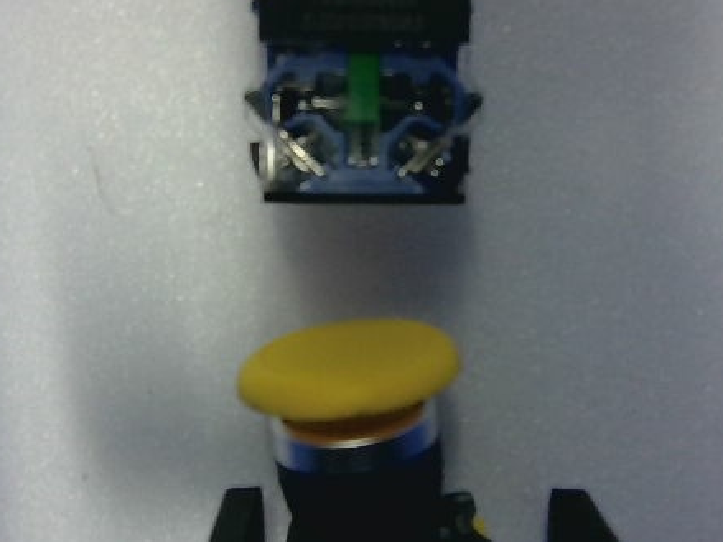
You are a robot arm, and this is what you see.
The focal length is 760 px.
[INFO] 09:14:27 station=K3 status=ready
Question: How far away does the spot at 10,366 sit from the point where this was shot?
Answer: Estimated at 15.2 cm.

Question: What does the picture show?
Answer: A yellow mushroom-shaped push button on a dark body sits below a blue and black electrical component with a green part, on a pale surface.

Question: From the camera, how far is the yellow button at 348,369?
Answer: Somewhere near 13.4 cm.

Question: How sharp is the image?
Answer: The image is somewhat blurry and grainy.

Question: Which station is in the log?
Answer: Station K3

